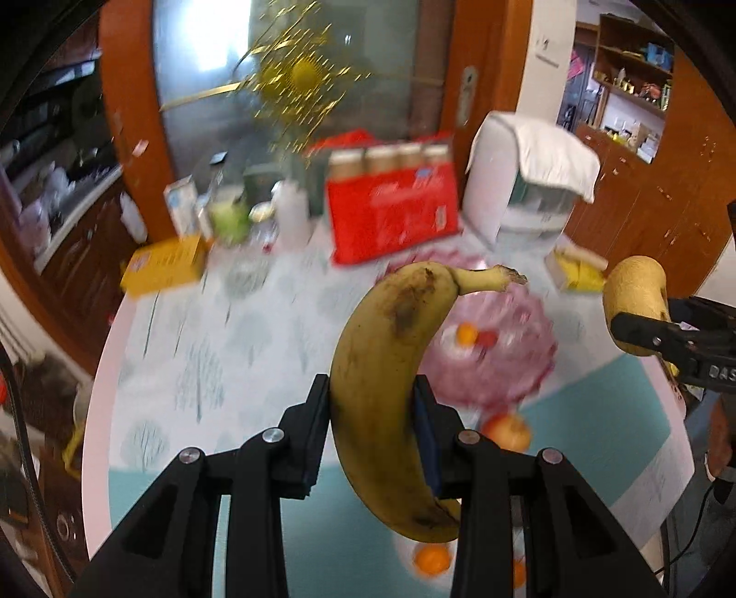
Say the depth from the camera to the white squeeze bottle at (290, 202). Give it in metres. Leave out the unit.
0.48
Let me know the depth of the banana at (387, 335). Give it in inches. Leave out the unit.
4
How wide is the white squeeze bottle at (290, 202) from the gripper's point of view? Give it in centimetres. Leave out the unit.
6
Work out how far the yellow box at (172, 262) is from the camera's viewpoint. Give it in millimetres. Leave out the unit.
445
